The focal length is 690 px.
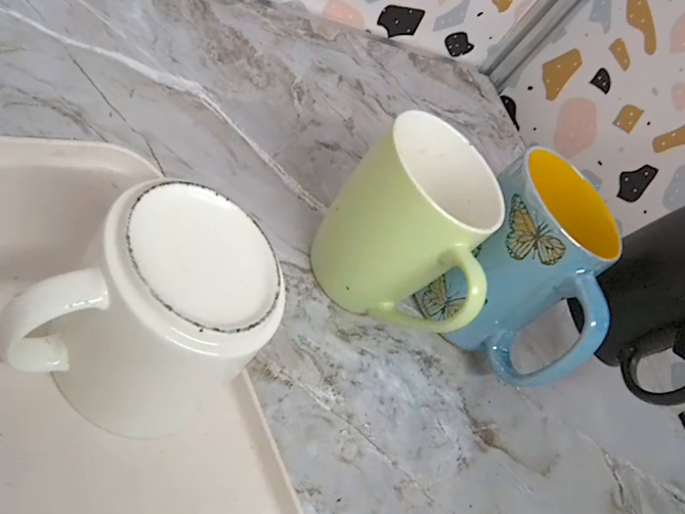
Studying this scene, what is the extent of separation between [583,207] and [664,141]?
0.304 meters

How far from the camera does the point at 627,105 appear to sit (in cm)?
75.0

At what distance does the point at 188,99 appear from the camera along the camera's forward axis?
0.458m

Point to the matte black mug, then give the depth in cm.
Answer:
[670,282], 46.1 cm

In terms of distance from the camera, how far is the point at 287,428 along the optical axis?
361 millimetres

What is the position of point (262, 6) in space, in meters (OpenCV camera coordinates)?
(-0.069, -0.190, 0.579)

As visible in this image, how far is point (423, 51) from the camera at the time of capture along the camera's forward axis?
2.513ft

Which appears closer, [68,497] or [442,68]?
[68,497]

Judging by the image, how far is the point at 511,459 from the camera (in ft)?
1.499

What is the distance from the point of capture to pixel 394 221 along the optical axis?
37.8cm

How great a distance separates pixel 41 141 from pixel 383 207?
0.182m

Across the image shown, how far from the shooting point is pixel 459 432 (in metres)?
0.441

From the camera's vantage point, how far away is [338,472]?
14.35 inches

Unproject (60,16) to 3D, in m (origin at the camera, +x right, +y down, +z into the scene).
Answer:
(-0.177, -0.138, 0.427)

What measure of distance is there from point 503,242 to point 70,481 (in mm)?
278

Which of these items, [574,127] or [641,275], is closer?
[641,275]

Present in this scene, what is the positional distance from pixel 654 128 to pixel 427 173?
427 mm

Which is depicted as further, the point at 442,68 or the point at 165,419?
the point at 442,68
